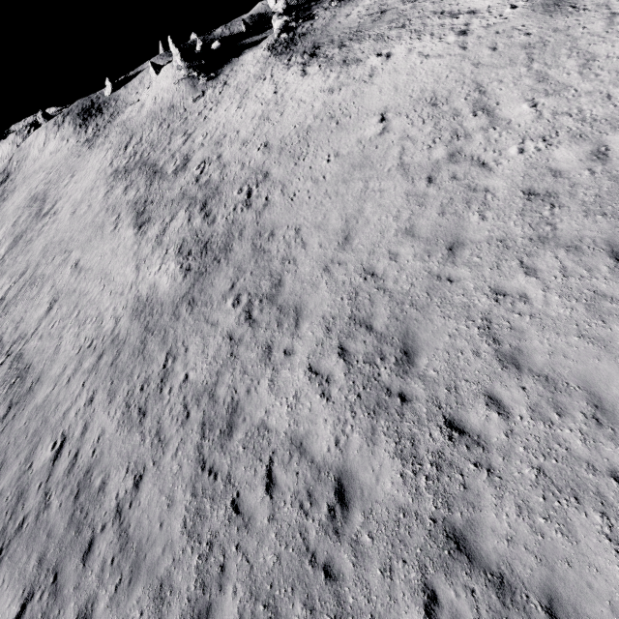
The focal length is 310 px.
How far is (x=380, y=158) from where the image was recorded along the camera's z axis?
48.7 ft

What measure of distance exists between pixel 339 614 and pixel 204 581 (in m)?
3.30

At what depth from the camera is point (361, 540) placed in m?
6.57

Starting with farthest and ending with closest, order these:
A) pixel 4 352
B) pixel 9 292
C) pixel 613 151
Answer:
pixel 9 292 > pixel 4 352 > pixel 613 151

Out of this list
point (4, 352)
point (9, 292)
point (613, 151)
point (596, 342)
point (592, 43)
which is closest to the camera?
point (596, 342)

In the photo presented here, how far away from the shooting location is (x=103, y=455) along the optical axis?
429 inches

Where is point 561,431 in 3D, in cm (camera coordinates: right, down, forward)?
(519, 252, 638)

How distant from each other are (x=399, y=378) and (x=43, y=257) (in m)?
33.2

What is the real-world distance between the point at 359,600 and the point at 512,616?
2.59 m

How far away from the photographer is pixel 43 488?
1100 cm

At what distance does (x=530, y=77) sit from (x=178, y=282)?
18.5 meters

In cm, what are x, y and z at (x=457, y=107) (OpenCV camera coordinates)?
(692, -940, 1443)

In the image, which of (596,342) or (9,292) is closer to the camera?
(596,342)

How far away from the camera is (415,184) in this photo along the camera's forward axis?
507 inches

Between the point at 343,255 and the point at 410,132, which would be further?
the point at 410,132

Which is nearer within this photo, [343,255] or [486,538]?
[486,538]

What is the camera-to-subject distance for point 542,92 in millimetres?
12523

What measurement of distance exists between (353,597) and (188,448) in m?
6.07

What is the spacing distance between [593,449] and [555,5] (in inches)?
816

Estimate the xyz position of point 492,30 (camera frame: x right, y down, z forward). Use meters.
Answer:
(9.78, -14.89, 16.52)

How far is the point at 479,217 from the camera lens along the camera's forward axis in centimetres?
1067

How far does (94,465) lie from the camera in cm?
1076

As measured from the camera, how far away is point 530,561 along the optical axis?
17.9 ft
